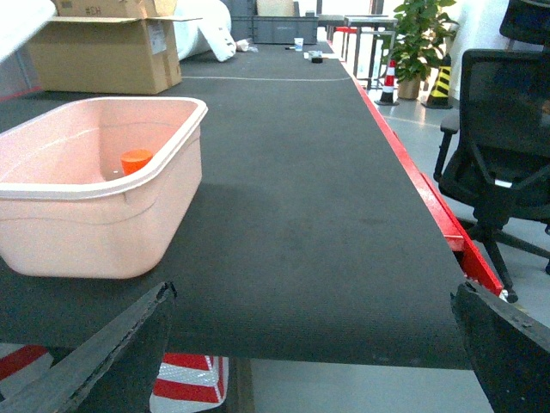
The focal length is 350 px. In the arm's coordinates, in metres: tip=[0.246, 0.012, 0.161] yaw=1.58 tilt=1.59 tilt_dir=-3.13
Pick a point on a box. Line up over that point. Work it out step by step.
Box: pixel (77, 218)
Going straight down, the gripper lands: below the image
Error right in the image ≈ -0.216 m
Error up in the image ≈ 0.224 m
Image right, in the arm's axes = (cos(yaw), sin(yaw)) = (cos(1.58), sin(1.58)) = (-0.009, 1.000)
Image up, in the arm's axes = (-sin(yaw), cos(yaw)) = (-1.000, -0.009)
Move = error right × image right + error up × image up = -0.216 × (-0.009, 1.000) + 0.224 × (-1.000, -0.009) = (-0.222, -0.218) m
Goal = tip + move = (0.246, 0.012) + (-0.222, -0.218) = (0.024, -0.206) m
Length of the move = √((-0.222)² + (-0.218)²) = 0.311 m
Lined up already (within 0.02 m)? 0.311 ≥ 0.02, so no
